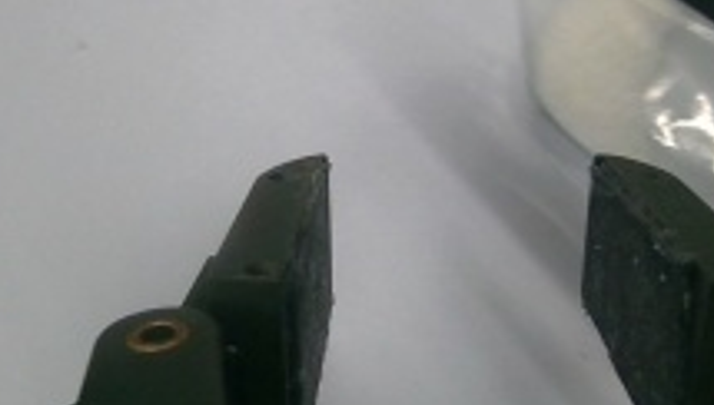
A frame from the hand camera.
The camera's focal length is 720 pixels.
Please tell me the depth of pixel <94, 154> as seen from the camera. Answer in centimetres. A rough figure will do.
Approximately 20 centimetres.
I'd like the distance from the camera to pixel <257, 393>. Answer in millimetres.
Approximately 75 millimetres.
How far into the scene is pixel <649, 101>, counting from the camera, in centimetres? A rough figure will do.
Approximately 15 centimetres.
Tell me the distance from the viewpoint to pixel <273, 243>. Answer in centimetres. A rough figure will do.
Approximately 8 centimetres.
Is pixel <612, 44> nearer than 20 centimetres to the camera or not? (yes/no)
Yes.
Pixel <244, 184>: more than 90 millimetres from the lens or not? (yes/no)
Yes.
